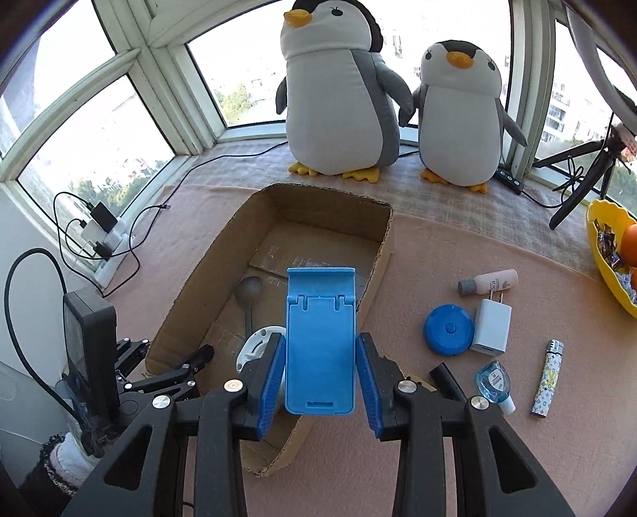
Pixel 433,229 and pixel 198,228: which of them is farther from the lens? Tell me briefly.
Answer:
Pixel 198,228 is deeper.
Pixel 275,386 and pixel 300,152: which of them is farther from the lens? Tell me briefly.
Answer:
Pixel 300,152 is deeper.
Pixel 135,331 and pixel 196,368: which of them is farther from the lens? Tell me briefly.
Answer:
Pixel 135,331 is deeper.
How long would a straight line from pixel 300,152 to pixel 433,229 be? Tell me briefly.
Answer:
Approximately 22.9 cm.
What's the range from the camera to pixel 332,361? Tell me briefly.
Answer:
11.6 cm.
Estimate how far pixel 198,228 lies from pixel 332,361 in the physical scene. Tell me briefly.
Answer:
It's about 35.6 cm.
